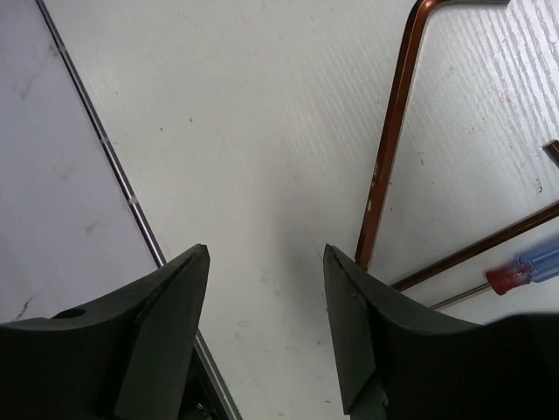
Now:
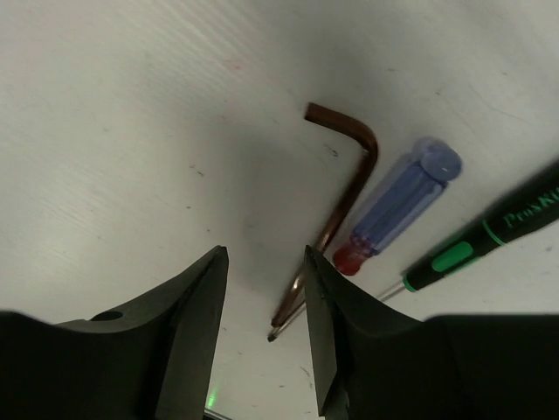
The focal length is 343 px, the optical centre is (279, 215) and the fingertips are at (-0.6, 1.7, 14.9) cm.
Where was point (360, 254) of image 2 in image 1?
[516, 277]
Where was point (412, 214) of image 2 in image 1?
out of view
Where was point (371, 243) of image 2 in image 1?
[533, 270]
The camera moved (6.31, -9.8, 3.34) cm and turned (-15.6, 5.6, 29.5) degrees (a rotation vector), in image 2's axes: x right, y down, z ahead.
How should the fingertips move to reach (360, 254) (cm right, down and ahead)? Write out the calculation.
Match in image 1: (516, 277)
Lens distortion: small
With the camera's turn undone = (516, 277) rotated by (15.6, -5.6, -29.5) degrees = (454, 73)
Parallax in y = 73 - 254 = -181 px
Pixels from centre = 73 - 215 = -142 px
Depth = (focal length · move down - pixels from centre · move ahead) / parallax = (343 · (-9.8) - (-142) · 3.34) / (-181) = (-3361.4 - (-474.28)) / (-181) = -2887.12 / (-181) = 16.0 cm
Right of the camera = (x - centre x) · depth / focal length = (360 - 279) · 16.0 / 343 = 3.8 cm
Down from the camera = (y - centre y) · depth / focal length = (254 - 215) · 16.0 / 343 = 1.8 cm
From the fingertips = (right, down, depth) - fingertips = (3.8, 1.8, 16.0) - (-0.6, 1.7, 14.9) = (4.4, 0.1, 1.1) cm
Between the fingers? maybe
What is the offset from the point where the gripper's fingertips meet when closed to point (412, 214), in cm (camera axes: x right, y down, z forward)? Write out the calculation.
Match in image 1: out of view, so can't triangulate
Estimated depth ≈ 14.5 cm
Right of the camera = (x - centre x) · depth / focal length = (412 - 279) · 14.5 / 343 = 5.6 cm
Down from the camera = (y - centre y) · depth / focal length = (214 - 215) · 14.5 / 343 = 0.0 cm
From the fingertips = (right, down, depth) - fingertips = (5.6, 0.0, 14.5) - (-0.6, 1.7, 14.9) = (6.2, -1.7, -0.4) cm
Between the fingers? no
